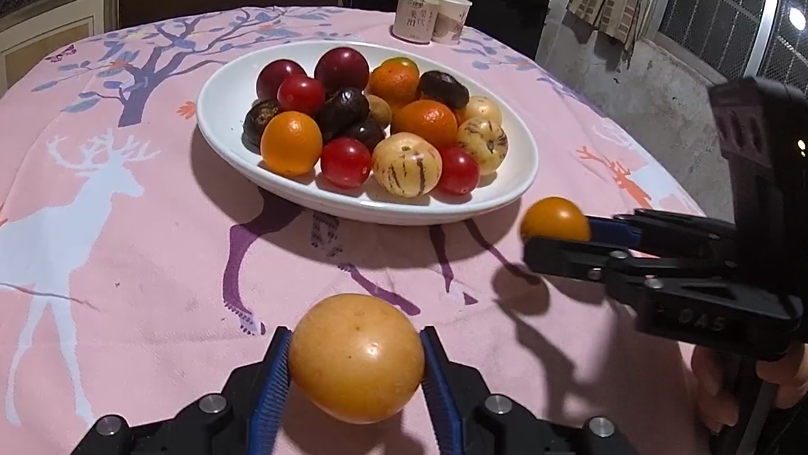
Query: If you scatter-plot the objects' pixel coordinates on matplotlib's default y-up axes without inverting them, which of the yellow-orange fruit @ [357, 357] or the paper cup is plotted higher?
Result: the yellow-orange fruit
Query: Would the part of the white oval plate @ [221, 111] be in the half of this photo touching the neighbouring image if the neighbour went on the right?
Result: no
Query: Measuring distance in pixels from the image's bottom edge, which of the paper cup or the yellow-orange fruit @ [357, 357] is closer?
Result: the yellow-orange fruit
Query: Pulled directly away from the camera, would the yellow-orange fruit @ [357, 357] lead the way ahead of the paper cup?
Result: no
